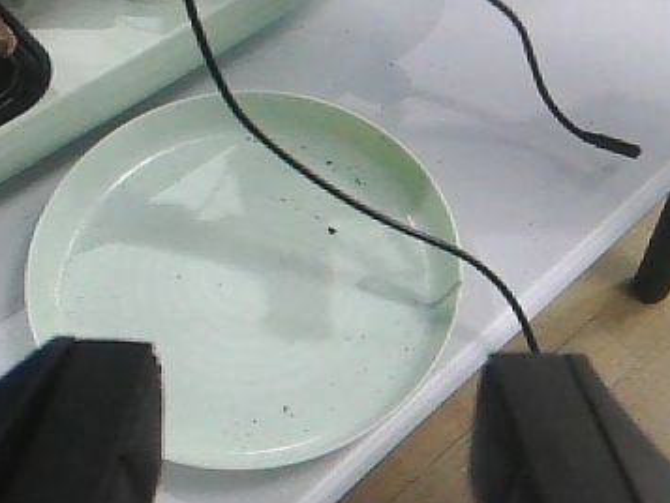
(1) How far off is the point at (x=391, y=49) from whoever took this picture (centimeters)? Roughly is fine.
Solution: 49cm
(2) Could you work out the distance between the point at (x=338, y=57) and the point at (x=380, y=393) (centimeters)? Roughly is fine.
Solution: 19cm
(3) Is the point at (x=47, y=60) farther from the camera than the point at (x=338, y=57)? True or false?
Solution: False
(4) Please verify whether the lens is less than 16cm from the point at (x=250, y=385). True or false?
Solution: False
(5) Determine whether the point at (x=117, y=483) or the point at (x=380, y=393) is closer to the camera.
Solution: The point at (x=117, y=483)
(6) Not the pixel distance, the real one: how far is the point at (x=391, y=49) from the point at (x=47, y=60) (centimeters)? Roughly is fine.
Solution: 18cm
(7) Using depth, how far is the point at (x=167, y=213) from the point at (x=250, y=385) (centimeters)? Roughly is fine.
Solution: 9cm
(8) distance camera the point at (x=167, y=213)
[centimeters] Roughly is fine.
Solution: 43cm
